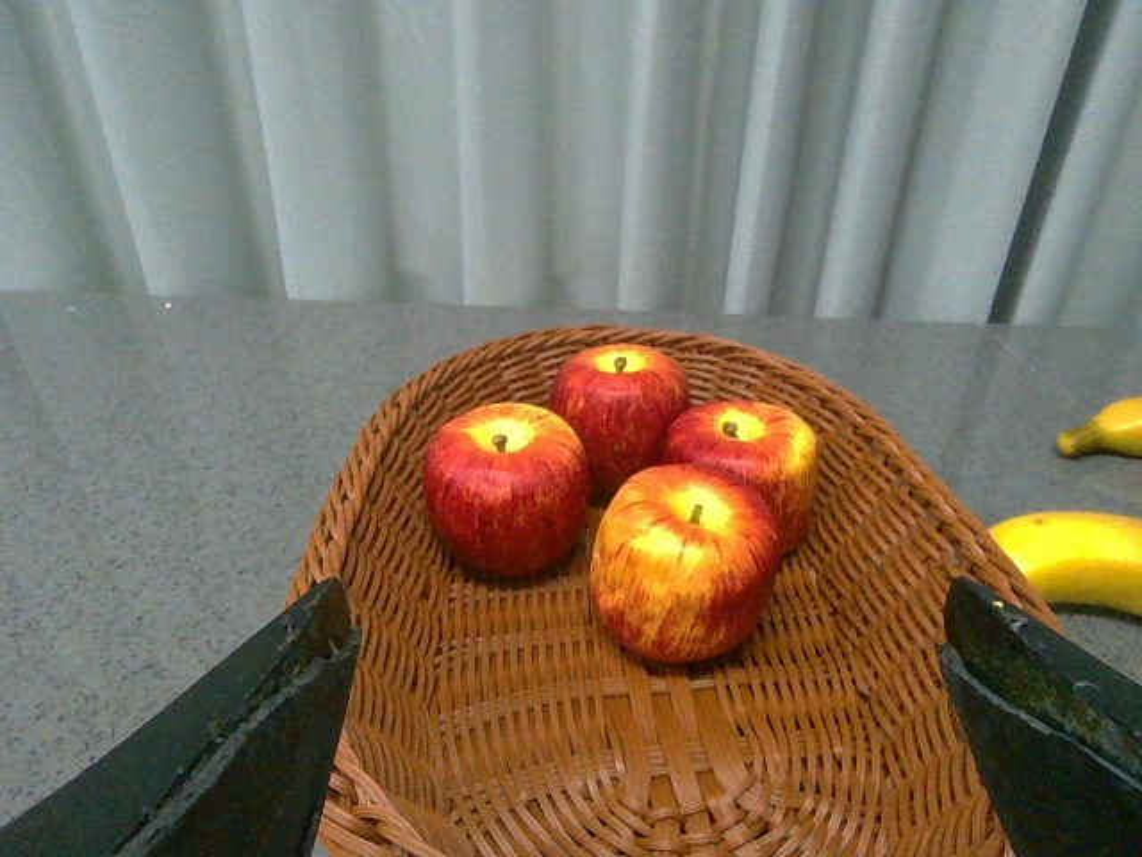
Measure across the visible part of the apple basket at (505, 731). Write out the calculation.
Physical span ≈ 23.6 cm
Edges: (291, 590), (1030, 590)
Span in pixels = 1030 - 291 = 739 px
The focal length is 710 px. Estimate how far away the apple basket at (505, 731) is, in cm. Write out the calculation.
Depth = focal length * physical span / span in pixels = 710 * 23.6 / 739 = 22.7 cm
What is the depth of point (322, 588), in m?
0.09
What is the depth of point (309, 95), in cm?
57.3
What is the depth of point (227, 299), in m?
0.66
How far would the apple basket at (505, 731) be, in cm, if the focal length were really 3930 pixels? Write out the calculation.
Depth = focal length * physical span / span in pixels = 3930 * 23.6 / 739 = 125.5 cm
